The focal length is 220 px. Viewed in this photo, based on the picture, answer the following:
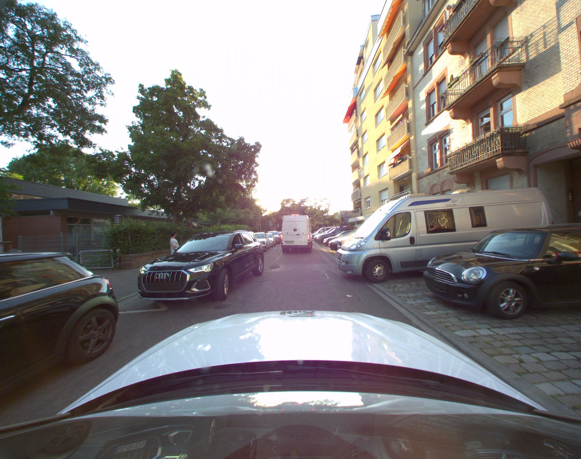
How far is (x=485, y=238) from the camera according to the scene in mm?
4754

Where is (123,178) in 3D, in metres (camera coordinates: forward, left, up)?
(18.07, 14.22, 4.08)

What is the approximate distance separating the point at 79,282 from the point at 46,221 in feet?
56.0

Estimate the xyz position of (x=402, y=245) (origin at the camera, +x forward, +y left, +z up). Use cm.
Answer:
(621, -308, -49)

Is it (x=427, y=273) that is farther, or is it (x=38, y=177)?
(x=38, y=177)

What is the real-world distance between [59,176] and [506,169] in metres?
70.2

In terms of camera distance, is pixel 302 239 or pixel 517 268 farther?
pixel 302 239

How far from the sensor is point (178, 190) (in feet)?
53.9

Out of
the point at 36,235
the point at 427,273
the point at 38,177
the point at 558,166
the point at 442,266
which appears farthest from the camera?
the point at 38,177

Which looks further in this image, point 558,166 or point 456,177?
point 456,177

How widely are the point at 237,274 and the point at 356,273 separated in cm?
334

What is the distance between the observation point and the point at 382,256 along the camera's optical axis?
6.47 metres

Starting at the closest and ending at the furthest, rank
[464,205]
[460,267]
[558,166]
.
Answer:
1. [460,267]
2. [464,205]
3. [558,166]

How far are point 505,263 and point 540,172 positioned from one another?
8144 millimetres

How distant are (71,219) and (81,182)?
45425 mm

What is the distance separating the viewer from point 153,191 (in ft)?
49.3

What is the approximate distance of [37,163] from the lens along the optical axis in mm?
6383

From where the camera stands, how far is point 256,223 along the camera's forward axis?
47637 millimetres

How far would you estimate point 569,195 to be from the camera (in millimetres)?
8225

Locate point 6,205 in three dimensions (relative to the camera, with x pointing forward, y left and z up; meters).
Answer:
(10.49, 13.89, 1.06)

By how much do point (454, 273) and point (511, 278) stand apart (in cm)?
81

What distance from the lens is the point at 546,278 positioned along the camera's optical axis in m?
3.48

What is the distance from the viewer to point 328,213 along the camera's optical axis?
69650mm
